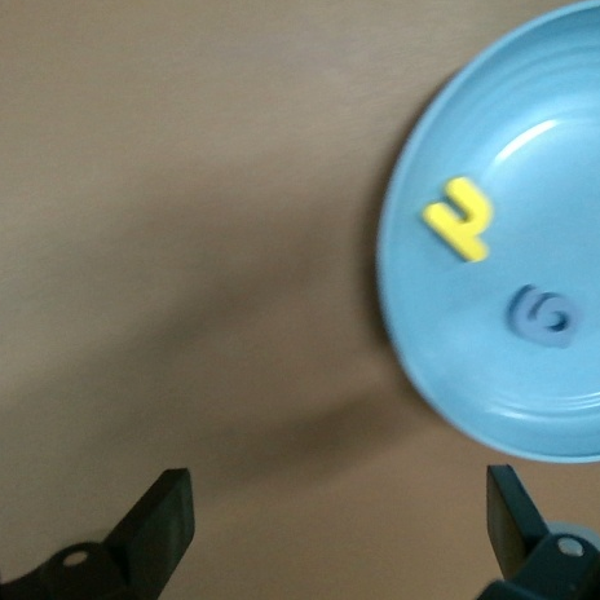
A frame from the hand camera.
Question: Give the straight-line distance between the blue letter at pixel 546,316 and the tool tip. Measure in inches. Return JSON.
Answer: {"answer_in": 4.8}

